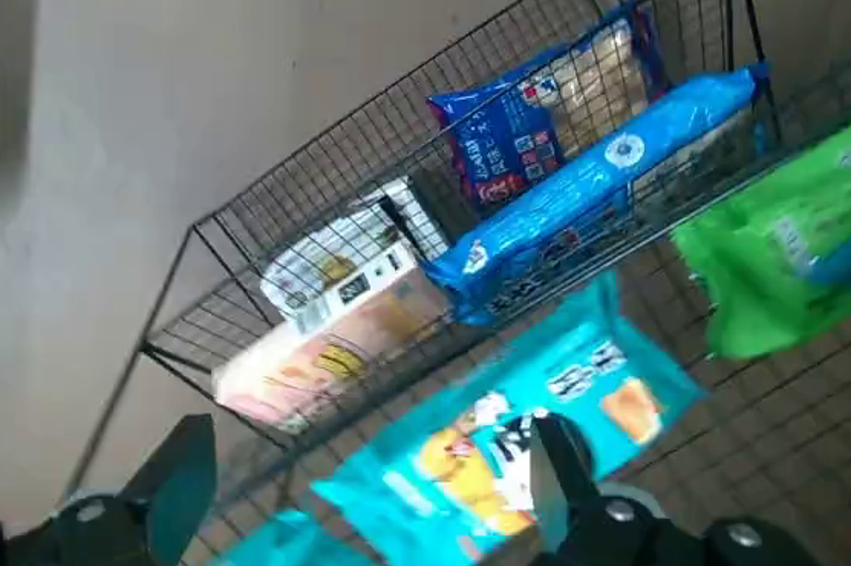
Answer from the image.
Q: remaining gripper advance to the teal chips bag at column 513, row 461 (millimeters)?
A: about 24 mm
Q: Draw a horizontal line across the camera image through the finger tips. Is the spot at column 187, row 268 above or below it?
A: above
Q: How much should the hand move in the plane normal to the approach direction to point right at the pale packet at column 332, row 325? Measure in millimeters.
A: left 39 mm, down 34 mm
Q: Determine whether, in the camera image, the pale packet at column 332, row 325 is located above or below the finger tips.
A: above
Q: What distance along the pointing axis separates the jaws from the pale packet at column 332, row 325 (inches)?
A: about 8.1 in
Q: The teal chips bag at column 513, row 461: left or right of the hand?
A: right
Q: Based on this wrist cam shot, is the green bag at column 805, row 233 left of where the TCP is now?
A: no
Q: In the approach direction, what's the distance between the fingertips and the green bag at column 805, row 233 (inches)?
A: about 0.5 in
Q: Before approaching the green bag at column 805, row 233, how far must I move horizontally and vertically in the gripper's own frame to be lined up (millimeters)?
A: right 118 mm, up 50 mm
